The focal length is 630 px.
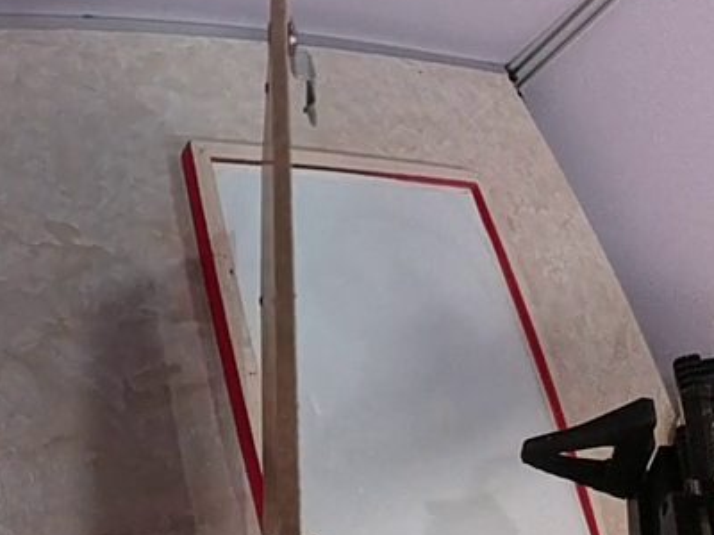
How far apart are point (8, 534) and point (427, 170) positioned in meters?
0.51

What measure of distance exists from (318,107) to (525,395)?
1.120ft

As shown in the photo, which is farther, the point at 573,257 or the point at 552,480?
the point at 573,257

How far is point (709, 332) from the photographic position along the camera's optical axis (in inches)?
29.98

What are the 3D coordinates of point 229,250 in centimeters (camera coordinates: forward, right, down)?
(46.3, -9.5, -1.3)

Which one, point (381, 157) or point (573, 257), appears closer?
point (381, 157)

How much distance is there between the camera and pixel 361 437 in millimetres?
459

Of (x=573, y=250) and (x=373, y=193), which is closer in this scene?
(x=373, y=193)

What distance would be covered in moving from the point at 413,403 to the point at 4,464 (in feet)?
1.02

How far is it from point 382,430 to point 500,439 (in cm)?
12.8

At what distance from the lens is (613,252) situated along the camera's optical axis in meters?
0.87

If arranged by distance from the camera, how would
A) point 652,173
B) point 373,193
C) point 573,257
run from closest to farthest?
point 373,193 < point 573,257 < point 652,173

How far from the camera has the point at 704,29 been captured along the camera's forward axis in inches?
28.26

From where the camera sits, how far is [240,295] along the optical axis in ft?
1.49

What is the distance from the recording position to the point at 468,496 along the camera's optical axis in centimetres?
48.5

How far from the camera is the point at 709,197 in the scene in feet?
2.46

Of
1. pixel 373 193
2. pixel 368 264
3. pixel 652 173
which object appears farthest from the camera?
pixel 652 173

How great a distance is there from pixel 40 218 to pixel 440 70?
0.55m

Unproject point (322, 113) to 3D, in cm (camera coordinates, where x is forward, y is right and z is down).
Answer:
(60.4, -3.3, -15.1)

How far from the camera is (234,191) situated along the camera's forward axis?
49.5cm

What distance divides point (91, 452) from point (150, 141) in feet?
0.82

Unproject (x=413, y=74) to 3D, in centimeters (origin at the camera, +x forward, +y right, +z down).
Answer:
(73.4, 7.1, -23.2)

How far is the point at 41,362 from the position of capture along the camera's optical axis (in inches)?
13.85
